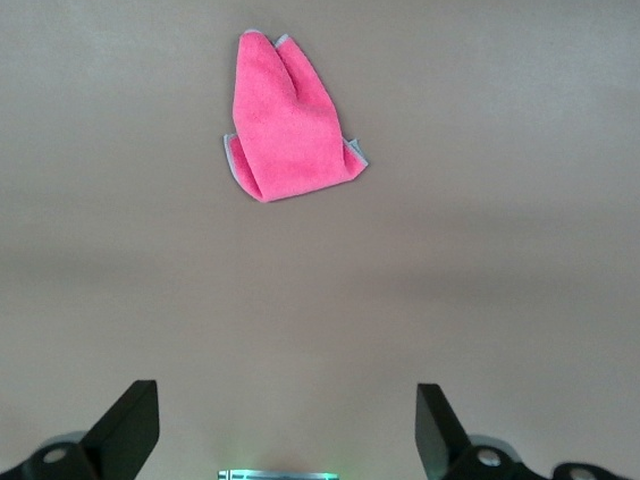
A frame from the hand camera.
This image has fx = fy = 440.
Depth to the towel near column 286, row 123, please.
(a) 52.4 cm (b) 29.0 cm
a
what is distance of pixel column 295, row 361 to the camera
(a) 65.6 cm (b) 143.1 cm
a
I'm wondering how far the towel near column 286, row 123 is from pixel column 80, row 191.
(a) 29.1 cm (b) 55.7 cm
a
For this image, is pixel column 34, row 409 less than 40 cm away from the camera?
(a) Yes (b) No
b
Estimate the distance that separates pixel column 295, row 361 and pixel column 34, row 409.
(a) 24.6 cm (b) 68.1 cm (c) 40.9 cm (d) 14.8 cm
c
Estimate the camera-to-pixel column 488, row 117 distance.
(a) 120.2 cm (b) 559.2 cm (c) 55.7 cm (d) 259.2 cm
c
